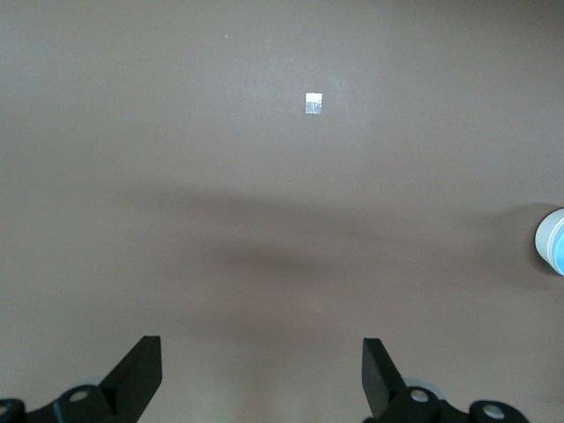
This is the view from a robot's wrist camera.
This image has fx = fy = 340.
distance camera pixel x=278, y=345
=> approximately 62.0 centimetres
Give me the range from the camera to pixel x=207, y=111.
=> approximately 52.4 centimetres
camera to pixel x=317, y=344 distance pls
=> approximately 62.0 centimetres
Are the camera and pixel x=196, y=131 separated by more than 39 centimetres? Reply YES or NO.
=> YES
